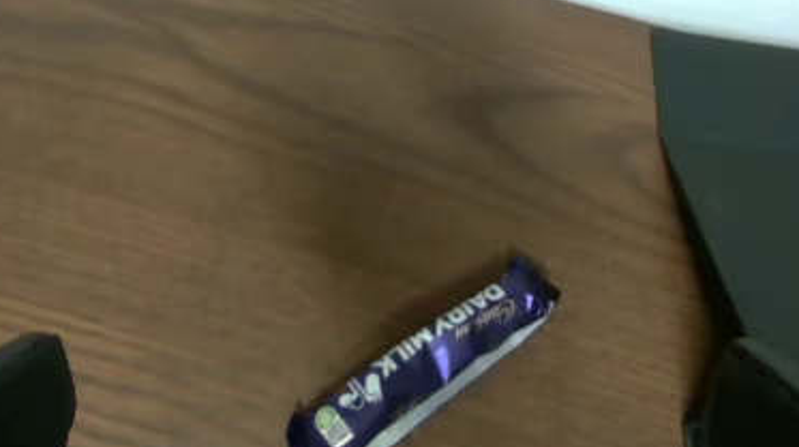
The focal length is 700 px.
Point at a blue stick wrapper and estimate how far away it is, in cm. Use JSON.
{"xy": [343, 430], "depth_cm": 30.4}
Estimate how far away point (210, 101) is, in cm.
40.3
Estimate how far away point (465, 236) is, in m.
0.379
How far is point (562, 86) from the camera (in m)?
0.430
